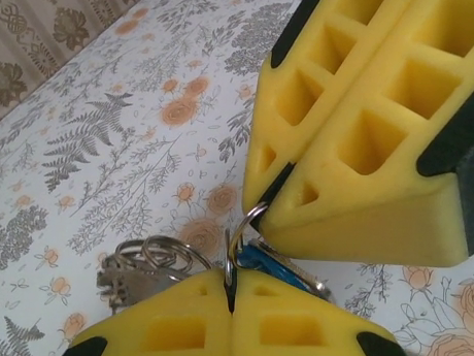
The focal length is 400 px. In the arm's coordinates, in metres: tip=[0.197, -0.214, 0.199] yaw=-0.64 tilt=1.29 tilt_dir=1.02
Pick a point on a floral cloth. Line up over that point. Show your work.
Floral cloth: at (125, 148)
Going straight down, the gripper lands: below the image
Error right in the image ≈ -0.170 m
Error up in the image ≈ 0.274 m
Image right, in the arm's axes = (cos(yaw), sin(yaw)) = (cos(-0.64), sin(-0.64)) = (0.802, -0.597)
Image up, in the arm's axes = (-sin(yaw), cos(yaw)) = (0.597, 0.802)
Move = error right × image right + error up × image up = -0.170 × (0.802, -0.597) + 0.274 × (0.597, 0.802) = (0.027, 0.321) m
New position = tip + move = (0.197, -0.214) + (0.027, 0.321) = (0.224, 0.107) m
Length of the move = √(0.027² + 0.321²) = 0.322 m
Lined up before moving (within 0.02 m)? 0.322 ≥ 0.02, so no
